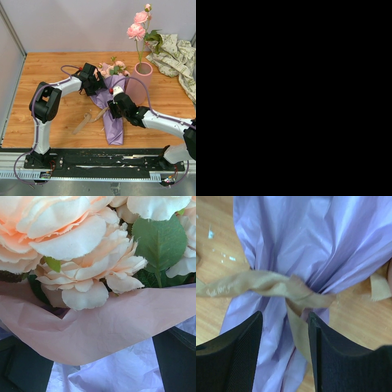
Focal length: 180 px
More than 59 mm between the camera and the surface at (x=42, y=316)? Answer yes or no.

Yes

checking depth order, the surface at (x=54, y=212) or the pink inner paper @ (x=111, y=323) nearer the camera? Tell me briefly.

Closer: the surface at (x=54, y=212)

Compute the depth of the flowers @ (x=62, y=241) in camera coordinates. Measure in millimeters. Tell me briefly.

That's 73 mm.

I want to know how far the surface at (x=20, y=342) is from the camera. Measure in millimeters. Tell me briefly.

The depth is 87 mm.

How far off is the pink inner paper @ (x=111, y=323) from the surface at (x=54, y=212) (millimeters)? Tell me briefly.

I get 62 mm.

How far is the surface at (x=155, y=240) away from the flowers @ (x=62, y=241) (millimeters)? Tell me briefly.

Roughly 48 mm in a straight line.

